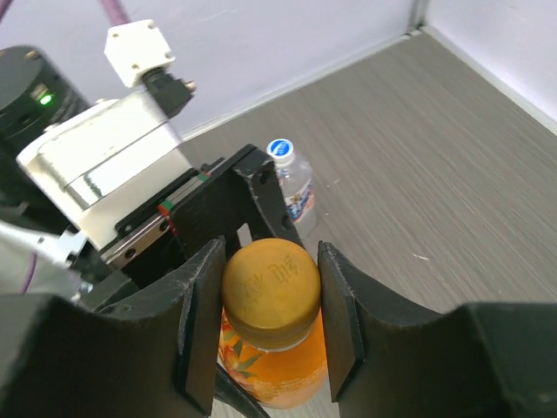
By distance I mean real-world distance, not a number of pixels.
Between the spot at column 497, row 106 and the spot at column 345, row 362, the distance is 69 cm.
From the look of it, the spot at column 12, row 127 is 15 cm from the camera.
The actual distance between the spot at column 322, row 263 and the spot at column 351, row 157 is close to 51 cm.
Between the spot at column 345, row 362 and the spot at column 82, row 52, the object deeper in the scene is the spot at column 82, row 52.
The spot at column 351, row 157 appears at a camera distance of 62 cm.
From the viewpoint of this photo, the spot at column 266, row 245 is 14 cm away.
